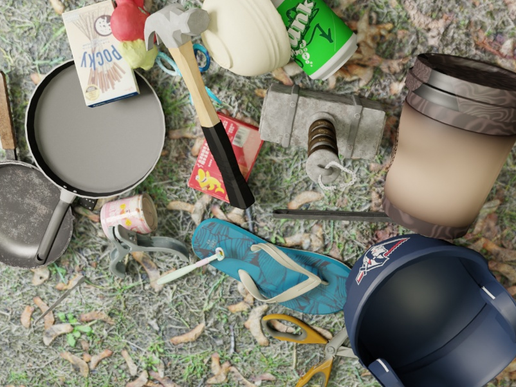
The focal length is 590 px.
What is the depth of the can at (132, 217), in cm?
98.4
